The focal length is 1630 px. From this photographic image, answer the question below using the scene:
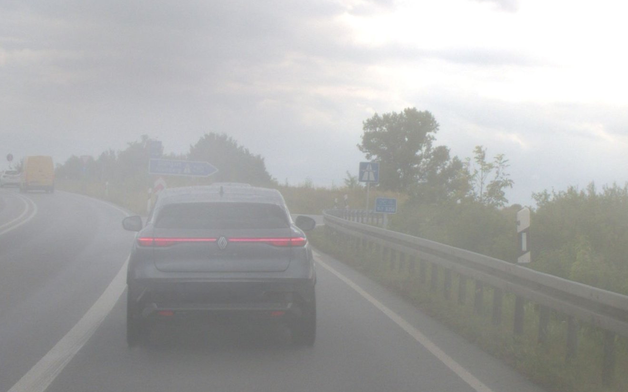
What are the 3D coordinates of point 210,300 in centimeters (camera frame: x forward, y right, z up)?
(1385, -88, -88)

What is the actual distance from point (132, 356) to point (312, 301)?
1.61m

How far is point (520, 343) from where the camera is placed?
52.4ft

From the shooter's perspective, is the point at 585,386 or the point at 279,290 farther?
the point at 279,290

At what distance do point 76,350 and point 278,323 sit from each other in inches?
72.4

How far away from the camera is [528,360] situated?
1443cm

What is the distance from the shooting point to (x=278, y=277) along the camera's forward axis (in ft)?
45.6

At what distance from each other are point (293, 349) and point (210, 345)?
0.71 metres

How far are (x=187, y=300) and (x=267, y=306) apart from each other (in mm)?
684

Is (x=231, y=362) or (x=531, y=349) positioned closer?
(x=231, y=362)

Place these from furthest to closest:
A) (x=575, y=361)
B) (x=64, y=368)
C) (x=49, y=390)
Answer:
(x=575, y=361), (x=64, y=368), (x=49, y=390)

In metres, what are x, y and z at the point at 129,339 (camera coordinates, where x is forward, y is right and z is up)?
(13.82, -1.57, -1.21)

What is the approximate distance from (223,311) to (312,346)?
814 millimetres

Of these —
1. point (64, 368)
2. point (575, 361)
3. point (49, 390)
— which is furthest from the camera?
point (575, 361)

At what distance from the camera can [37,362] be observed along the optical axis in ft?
44.8

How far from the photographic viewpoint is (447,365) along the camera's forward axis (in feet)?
45.0

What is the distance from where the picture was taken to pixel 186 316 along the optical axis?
13874 mm

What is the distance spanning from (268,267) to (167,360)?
117cm

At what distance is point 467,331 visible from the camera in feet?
55.5

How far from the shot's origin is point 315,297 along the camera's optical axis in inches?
547

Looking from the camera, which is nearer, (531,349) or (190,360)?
(190,360)

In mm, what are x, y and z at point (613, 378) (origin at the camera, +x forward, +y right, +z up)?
(13250, 2437, -1476)

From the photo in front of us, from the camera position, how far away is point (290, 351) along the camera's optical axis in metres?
13.9
